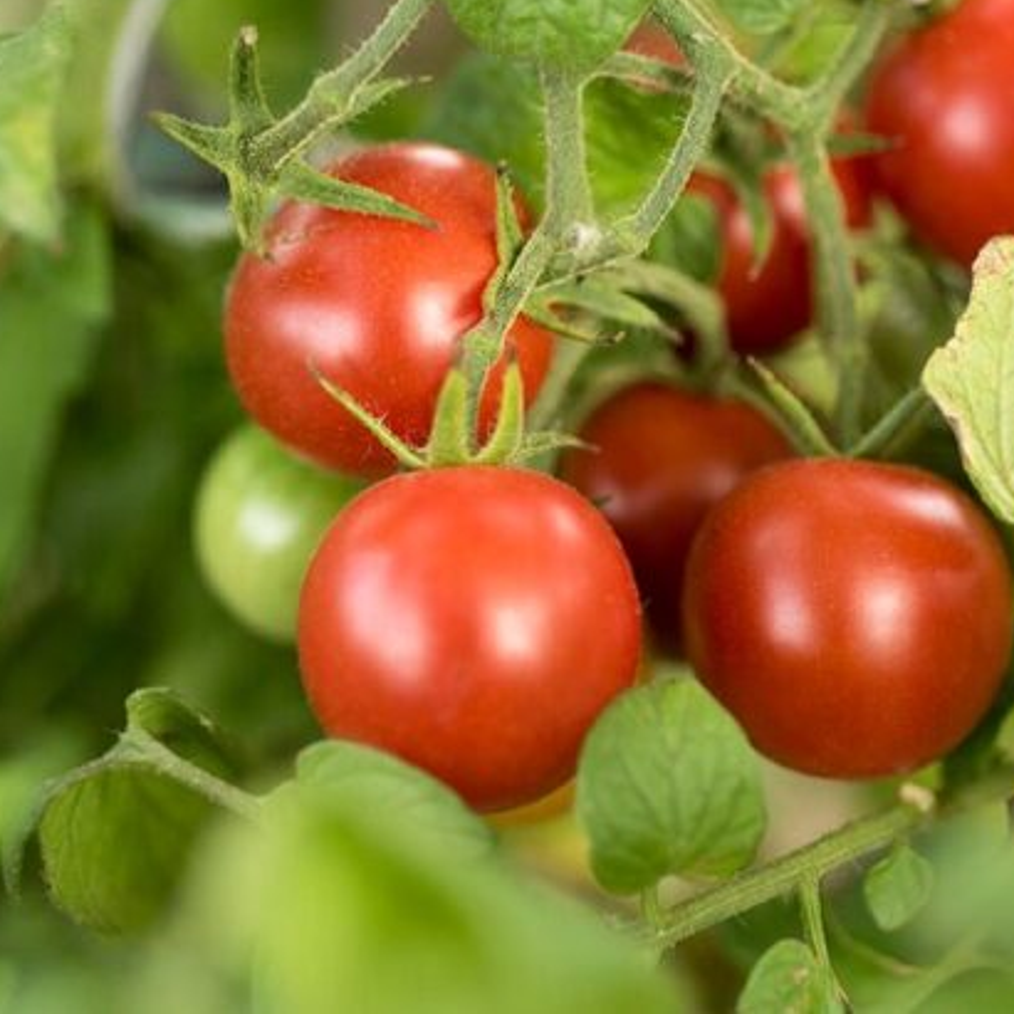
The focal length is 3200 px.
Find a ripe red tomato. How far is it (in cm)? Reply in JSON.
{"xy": [471, 626], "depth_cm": 27.0}
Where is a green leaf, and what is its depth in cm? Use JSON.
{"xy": [13, 411], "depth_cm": 41.7}
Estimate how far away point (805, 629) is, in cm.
30.0
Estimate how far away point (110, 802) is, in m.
0.30
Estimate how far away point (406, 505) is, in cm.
27.4
